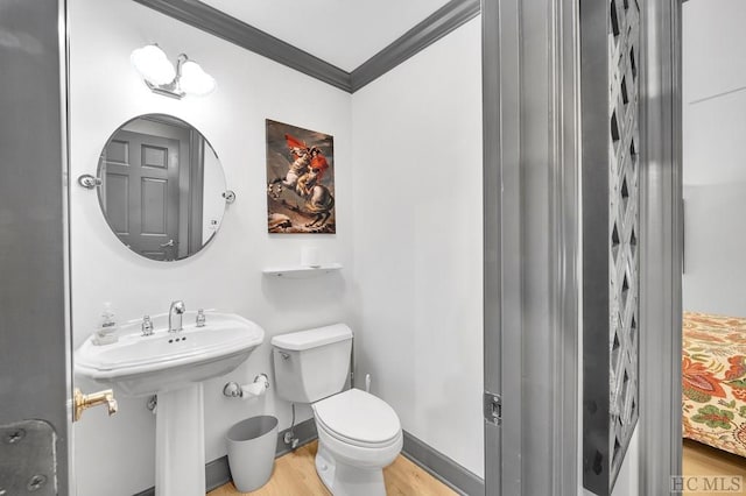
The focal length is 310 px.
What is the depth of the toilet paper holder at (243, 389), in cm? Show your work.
Edges: (223, 394), (269, 382)
True span ≈ 24.4 cm
Apparent span = sqrt((269 - 223)^2 + (394 - 382)^2) = 48 px
Depth = focal length * true span / apparent span = 310 * 24.4 / 48 = 157.6 cm
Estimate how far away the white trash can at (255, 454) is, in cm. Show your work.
Edges: (252, 416), (252, 491)
True span ≈ 37.4 cm
Apparent span = 491 - 416 = 75 px
Depth = focal length * true span / apparent span = 310 * 37.4 / 75 = 154.6 cm
